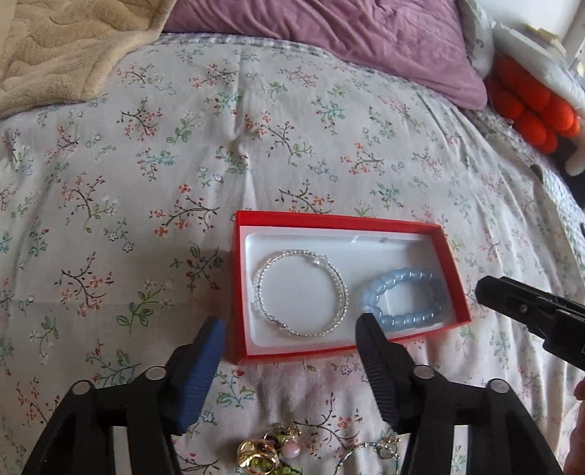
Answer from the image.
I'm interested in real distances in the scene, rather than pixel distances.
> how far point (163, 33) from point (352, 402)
around 0.662 m
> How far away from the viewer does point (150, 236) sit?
around 0.199 m
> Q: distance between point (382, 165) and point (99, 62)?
around 0.412 m
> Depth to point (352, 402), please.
around 0.176 m
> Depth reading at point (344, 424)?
around 0.167 m
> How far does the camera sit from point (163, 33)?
around 0.370 m
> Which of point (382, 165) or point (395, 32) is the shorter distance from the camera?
point (382, 165)
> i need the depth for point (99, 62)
around 0.226 m
